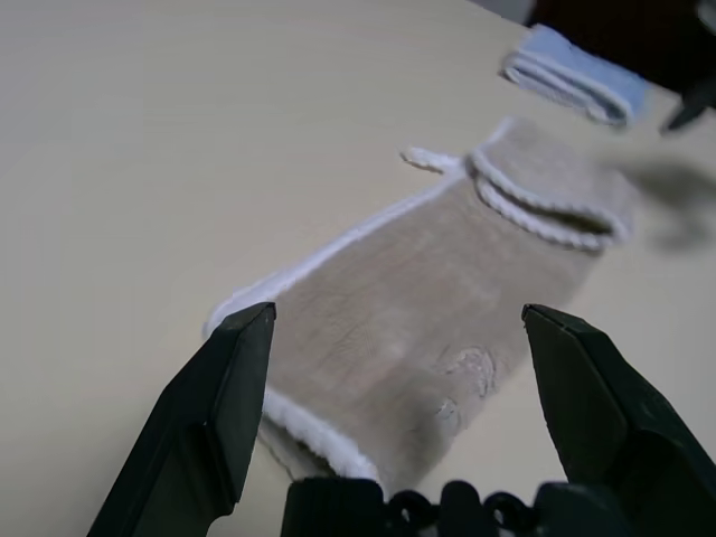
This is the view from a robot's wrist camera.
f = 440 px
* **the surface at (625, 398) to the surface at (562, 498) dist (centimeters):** 2.6
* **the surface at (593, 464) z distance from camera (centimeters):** 8.1
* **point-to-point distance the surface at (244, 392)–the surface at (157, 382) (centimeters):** 9.6
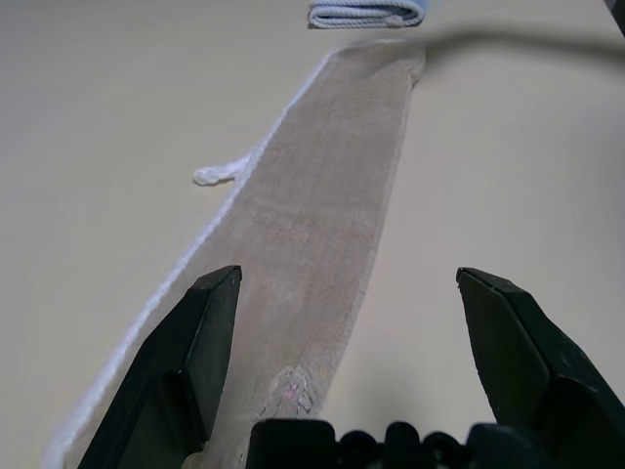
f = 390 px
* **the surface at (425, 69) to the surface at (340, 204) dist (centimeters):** 20.8
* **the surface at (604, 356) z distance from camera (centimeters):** 17.8
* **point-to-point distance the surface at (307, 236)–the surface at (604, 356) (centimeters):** 15.9
